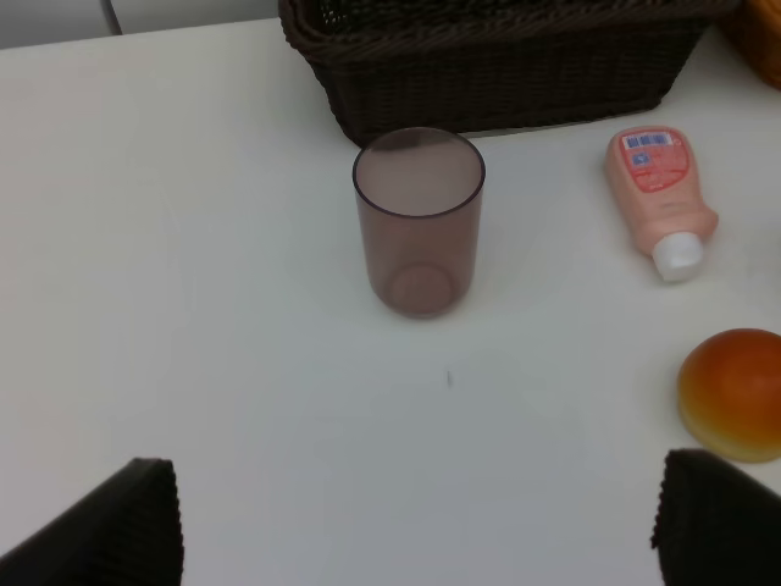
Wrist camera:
(1) Where does the dark brown basket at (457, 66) sit laterally compared with the fingertips? A rough figure will do. Answer in a sentence.
Solution: The TCP must translate sideways to align with the dark brown basket, by 0.04 m right.
(2) How far must the jaws travel forward to reach the level of the mauve cup? A rough figure will do. Answer in a sentence.
Solution: The fingertips would draw level with the mauve cup after a forward move of 0.30 m.
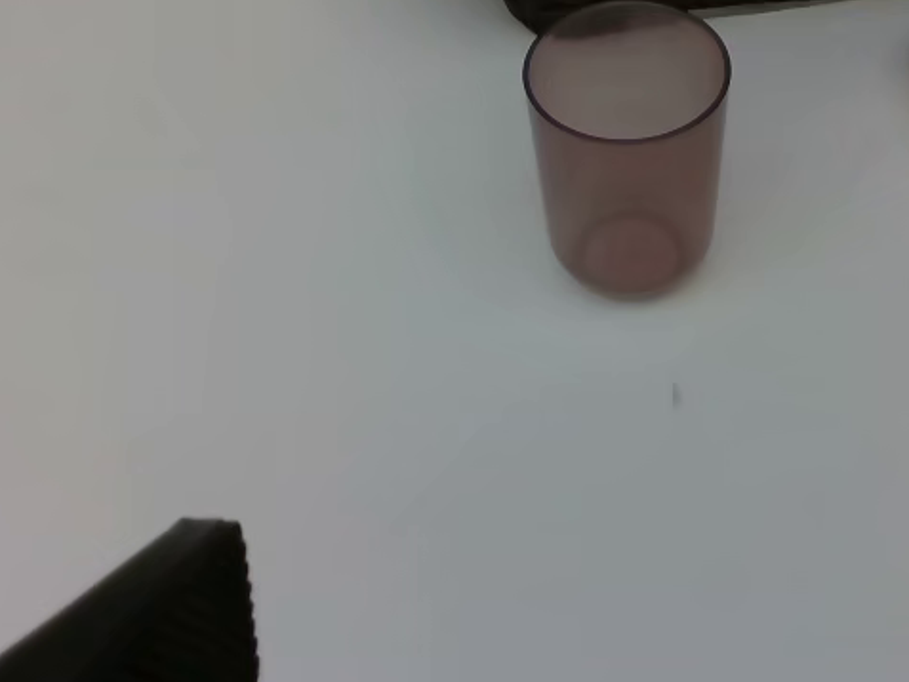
(3) Where does the mauve cup sit laterally compared with the fingertips? A rough figure will do. Answer in a sentence.
Solution: The TCP must translate sideways to align with the mauve cup, by 0.01 m right.
(4) How far must the jaws travel forward to reach the level of the mauve cup? A rough figure will do. Answer in a sentence.
Solution: The fingertips would draw level with the mauve cup after a forward move of 0.30 m.
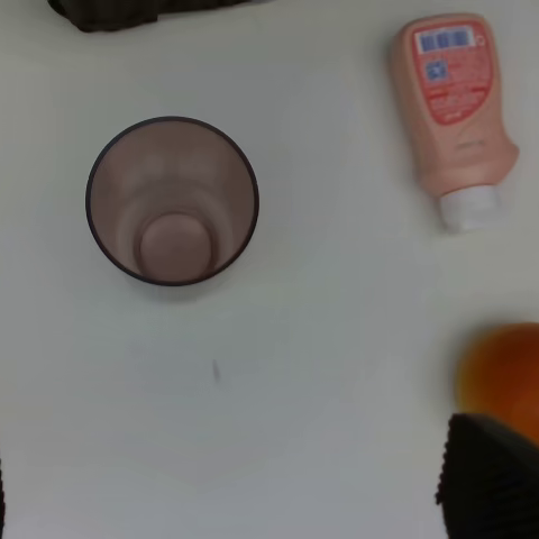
(5) How far must the jaws travel forward to reach the level of the mauve cup? A rough figure will do. Answer in a sentence.
Solution: The fingertips would draw level with the mauve cup after a forward move of 0.21 m.
